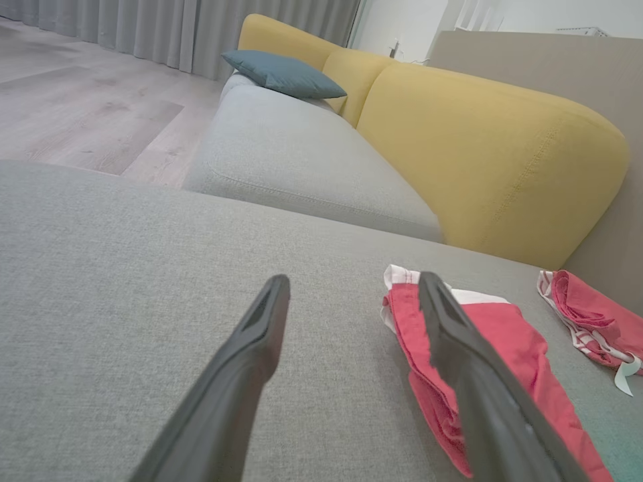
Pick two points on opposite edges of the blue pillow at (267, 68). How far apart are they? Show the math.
Actual span ≈ 66.0 cm
Endpoints: (222, 53), (346, 95)
Span in pixels = √((346 - 222)² + (95 - 53)²) = 131 px
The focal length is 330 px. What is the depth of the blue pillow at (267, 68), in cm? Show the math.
Depth = focal length × actual span / span in pixels = 330 × 66.0 / 131 = 166.3 cm
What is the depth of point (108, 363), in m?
0.189
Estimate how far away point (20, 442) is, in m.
0.144
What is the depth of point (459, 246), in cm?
79.4
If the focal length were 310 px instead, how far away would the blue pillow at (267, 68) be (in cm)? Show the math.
Depth = focal length × actual span / span in pixels = 310 × 66.0 / 131 = 156.2 cm
